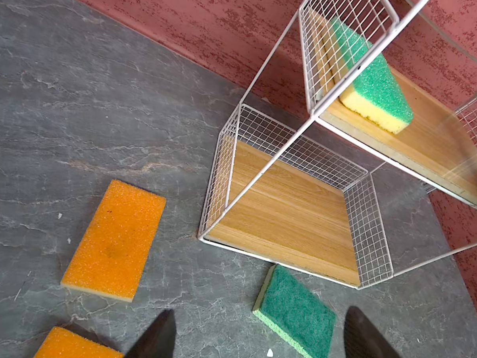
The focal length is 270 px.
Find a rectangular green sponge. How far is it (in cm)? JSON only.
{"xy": [290, 309], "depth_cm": 36.2}
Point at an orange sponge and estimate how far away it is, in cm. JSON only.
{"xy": [105, 270], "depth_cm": 27.3}
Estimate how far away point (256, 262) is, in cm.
39.6
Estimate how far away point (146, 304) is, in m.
0.295
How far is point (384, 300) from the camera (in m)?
0.500
